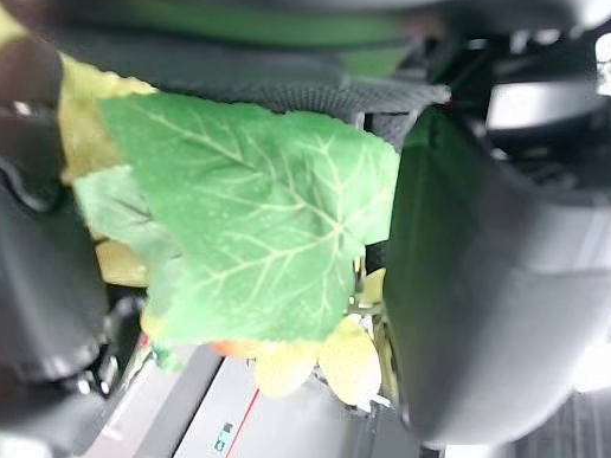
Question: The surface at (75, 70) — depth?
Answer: 0.10m

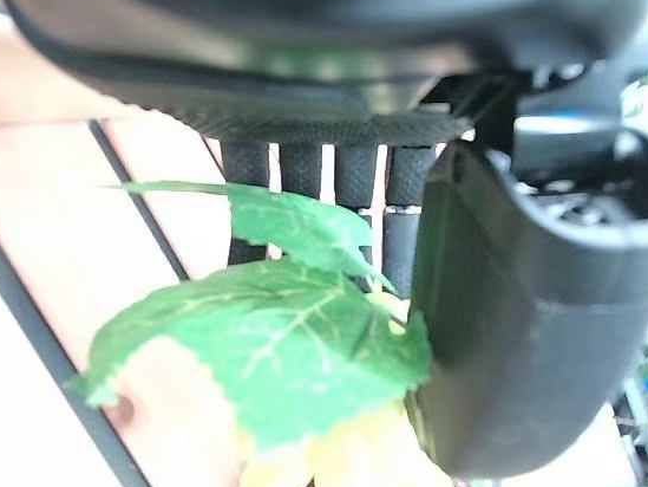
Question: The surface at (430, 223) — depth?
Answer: 0.06m

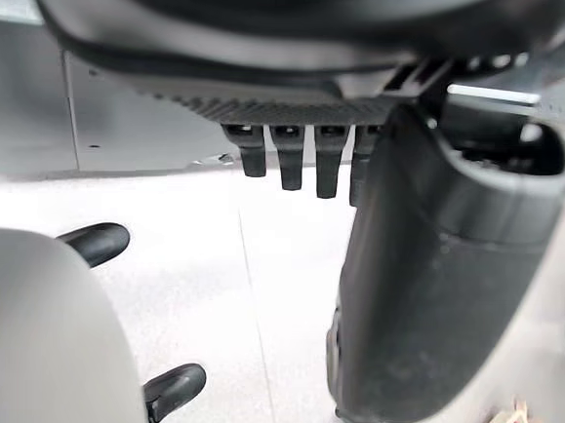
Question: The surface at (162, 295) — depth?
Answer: 0.56m

